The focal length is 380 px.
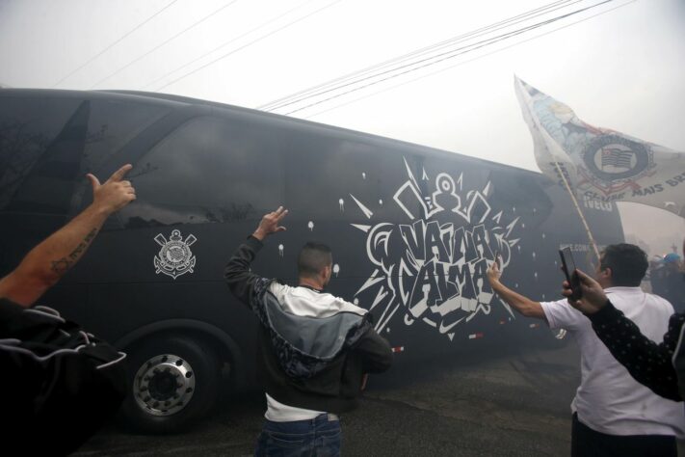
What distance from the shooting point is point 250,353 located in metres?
3.78

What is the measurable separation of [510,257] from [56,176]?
6014mm

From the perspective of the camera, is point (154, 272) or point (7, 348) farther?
point (154, 272)

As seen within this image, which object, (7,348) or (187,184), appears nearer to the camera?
(7,348)

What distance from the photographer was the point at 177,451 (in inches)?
124

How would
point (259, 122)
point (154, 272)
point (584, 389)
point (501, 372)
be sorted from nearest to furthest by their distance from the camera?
point (584, 389) → point (154, 272) → point (259, 122) → point (501, 372)

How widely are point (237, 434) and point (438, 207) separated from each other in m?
3.69

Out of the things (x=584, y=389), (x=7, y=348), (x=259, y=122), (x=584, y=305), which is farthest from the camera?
(x=259, y=122)

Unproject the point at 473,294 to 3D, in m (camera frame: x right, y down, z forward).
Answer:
(1.93, 0.97, 5.64)

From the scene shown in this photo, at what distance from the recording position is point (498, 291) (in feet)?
8.20

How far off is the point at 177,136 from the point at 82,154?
804mm

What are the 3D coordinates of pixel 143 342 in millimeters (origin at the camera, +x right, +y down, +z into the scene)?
(-1760, 1008, 3391)

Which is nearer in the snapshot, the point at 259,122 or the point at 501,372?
the point at 259,122

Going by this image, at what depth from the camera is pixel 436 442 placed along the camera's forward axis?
11.5 feet

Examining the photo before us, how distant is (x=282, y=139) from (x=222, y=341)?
222 cm

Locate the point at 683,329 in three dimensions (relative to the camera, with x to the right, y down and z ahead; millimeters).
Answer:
(923, 272, 1039)

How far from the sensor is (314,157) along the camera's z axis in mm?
4461

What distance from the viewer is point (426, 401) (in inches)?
178

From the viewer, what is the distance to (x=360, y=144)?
4.91 m

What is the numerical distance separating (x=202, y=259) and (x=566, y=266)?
303 centimetres

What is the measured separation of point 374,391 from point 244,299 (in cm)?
336

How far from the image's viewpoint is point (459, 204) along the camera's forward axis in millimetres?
5613

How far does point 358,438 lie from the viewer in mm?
3533
